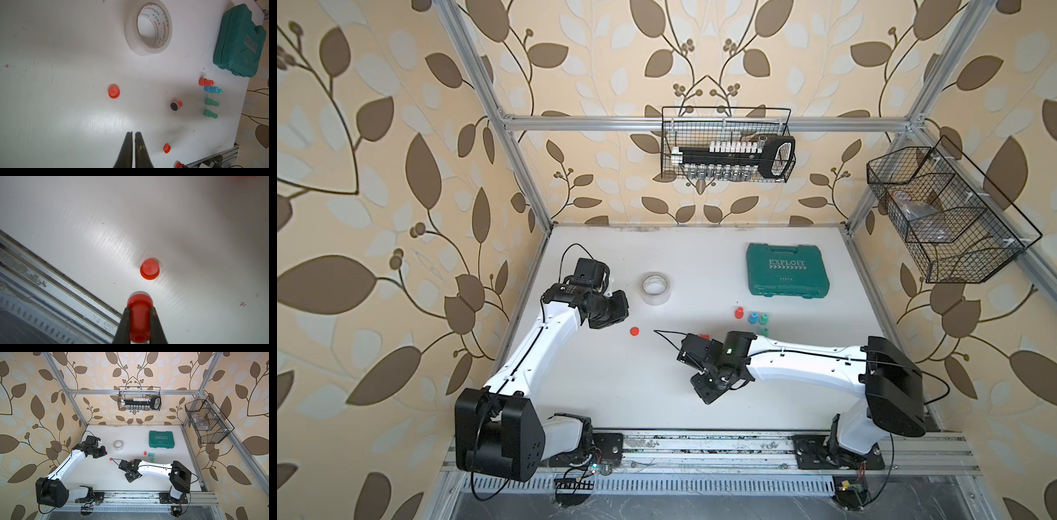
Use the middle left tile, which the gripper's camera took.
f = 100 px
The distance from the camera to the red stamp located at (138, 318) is 80 mm.
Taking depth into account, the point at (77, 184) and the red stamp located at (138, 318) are 150 mm apart.
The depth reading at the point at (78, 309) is 187 mm.
